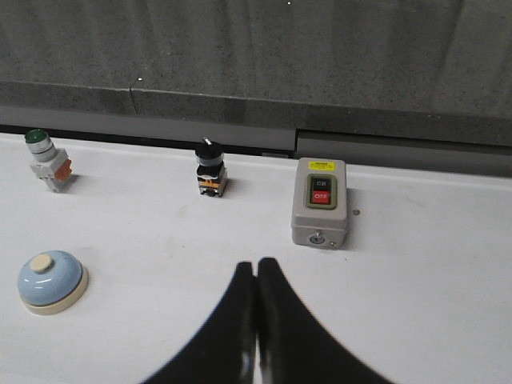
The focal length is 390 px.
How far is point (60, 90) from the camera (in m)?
0.540
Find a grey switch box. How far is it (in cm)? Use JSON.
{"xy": [318, 215], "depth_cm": 41.1}
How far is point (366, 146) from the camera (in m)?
0.530
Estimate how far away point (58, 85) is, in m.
0.536
